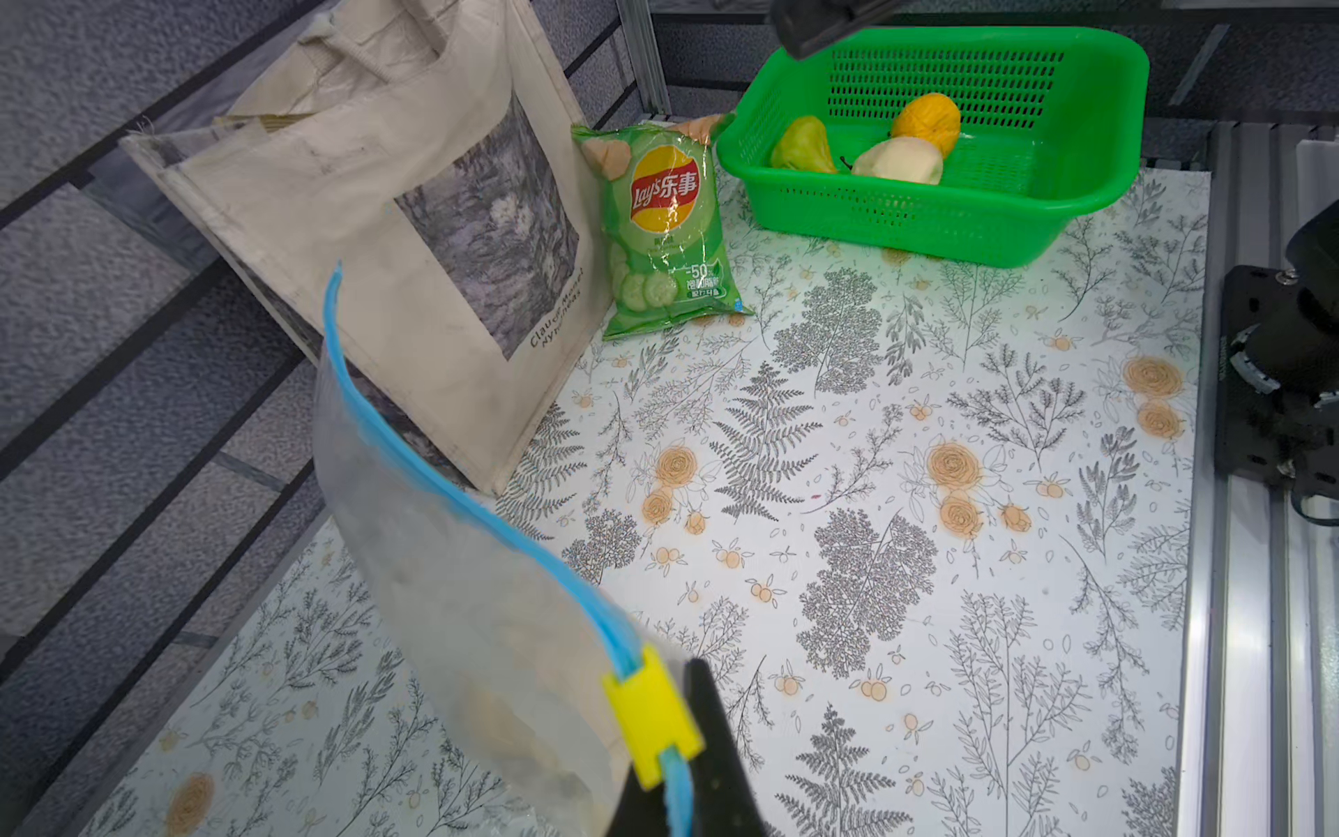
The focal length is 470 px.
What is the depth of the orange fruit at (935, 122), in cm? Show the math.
True size ≈ 6.6 cm
Edge pixels: (903, 110), (960, 133)
Size in the image = √((960 − 903)² + (133 − 110)²) = 61 px
Distance = focal length × true size / size in the image = 470 × 6.6 / 61 = 50.9 cm
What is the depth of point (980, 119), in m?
0.557
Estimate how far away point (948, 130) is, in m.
0.515
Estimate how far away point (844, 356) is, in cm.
46.6
